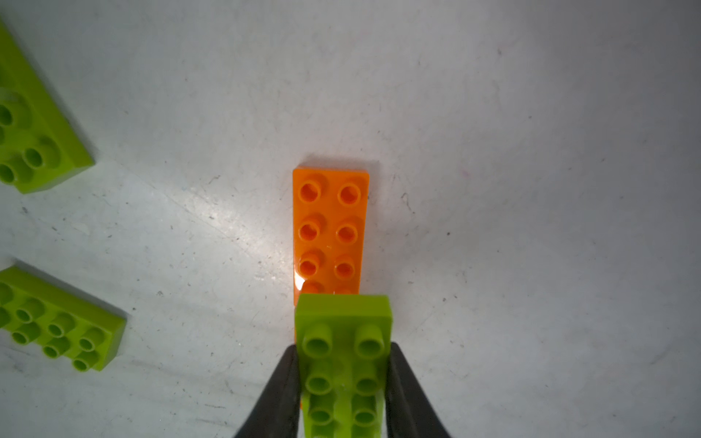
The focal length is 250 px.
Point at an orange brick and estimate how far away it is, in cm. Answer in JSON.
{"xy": [329, 195], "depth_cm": 10.3}
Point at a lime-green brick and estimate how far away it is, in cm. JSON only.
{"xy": [341, 324], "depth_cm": 7.9}
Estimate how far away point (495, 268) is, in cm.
12.3
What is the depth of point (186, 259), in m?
0.126
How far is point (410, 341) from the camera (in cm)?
13.8
